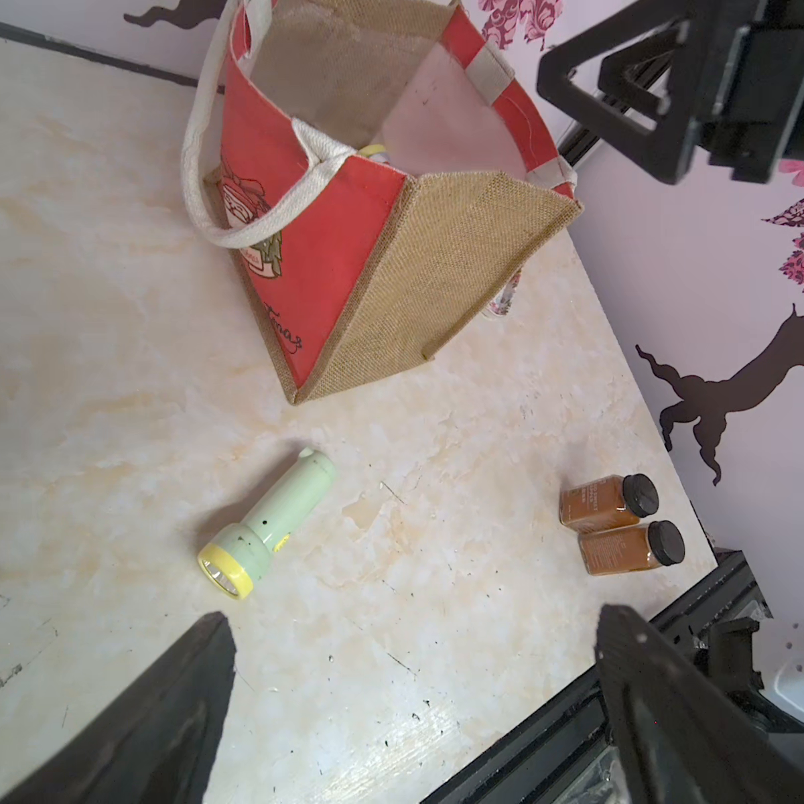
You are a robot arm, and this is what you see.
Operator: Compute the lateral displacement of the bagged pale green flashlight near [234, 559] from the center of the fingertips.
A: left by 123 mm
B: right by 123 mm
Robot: A
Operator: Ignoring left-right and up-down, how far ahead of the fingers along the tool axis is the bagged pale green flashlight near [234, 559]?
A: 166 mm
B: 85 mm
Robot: A
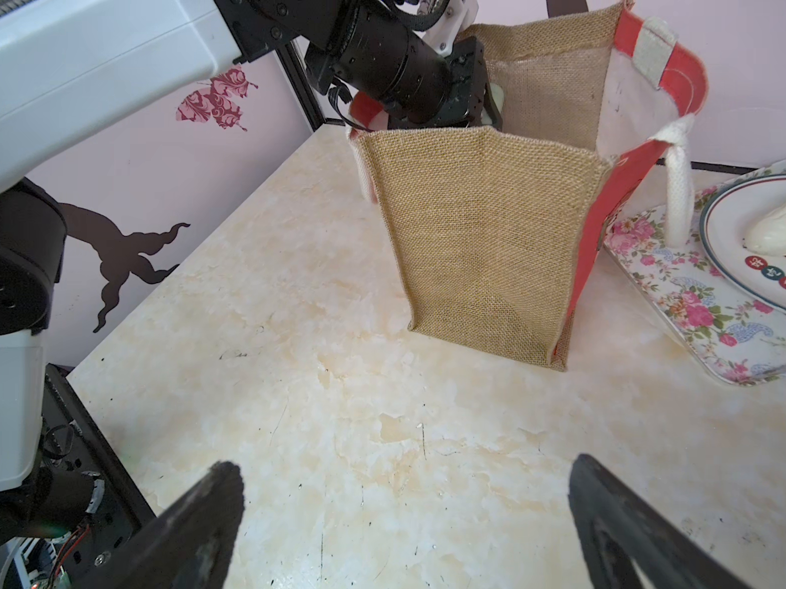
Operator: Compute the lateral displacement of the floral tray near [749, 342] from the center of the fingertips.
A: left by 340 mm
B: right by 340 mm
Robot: B
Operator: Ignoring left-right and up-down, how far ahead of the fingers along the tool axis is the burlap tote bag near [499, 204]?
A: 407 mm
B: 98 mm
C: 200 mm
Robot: C
